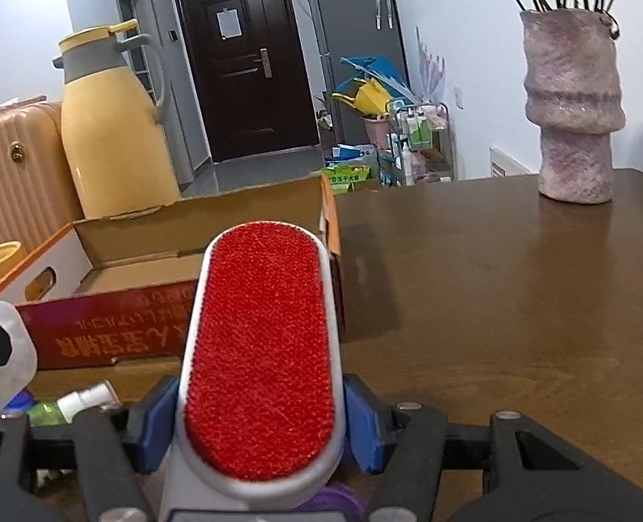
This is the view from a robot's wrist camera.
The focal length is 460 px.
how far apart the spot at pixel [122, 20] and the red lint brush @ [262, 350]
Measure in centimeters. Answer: roughly 384.1 centimetres
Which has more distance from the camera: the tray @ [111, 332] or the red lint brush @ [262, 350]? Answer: The more distant is the tray.
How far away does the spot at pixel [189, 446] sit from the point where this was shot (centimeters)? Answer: The depth is 10.9 centimetres.
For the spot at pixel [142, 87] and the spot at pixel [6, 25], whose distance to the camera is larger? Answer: Farther: the spot at pixel [6, 25]
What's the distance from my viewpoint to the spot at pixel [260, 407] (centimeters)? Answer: About 11.9 centimetres from the camera.
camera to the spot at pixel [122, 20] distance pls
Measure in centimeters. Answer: Maybe 305.9 centimetres.
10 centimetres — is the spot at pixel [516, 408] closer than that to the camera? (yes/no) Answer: No.
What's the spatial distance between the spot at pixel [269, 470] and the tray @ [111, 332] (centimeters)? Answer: Straight line: 26.5 centimetres.
